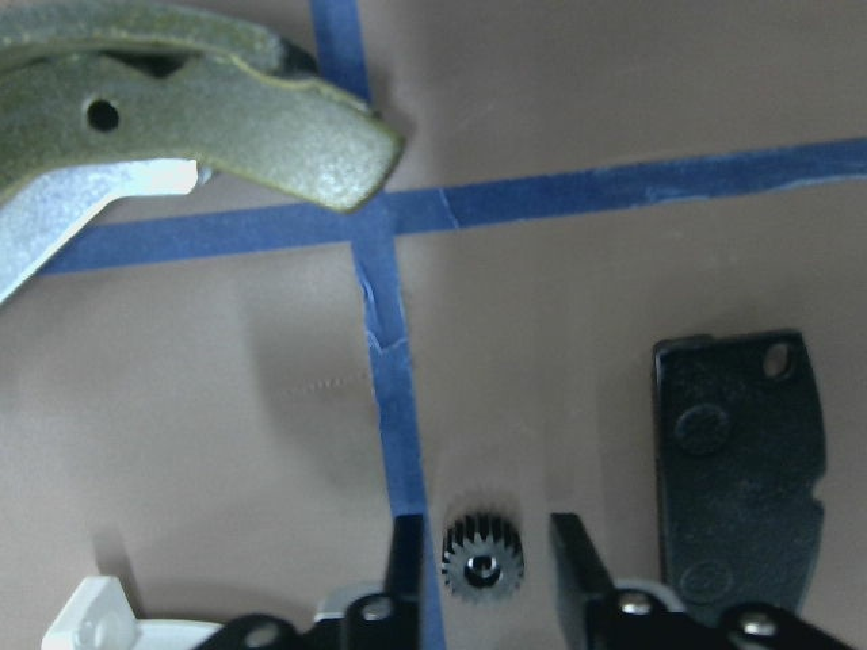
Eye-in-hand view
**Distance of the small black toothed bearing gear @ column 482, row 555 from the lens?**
6.3 inches

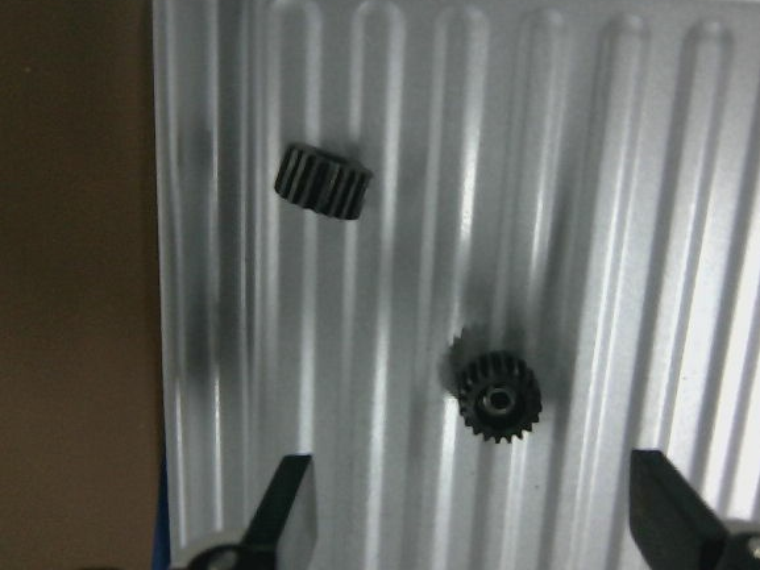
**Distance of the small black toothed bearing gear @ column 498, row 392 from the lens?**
6.4 inches

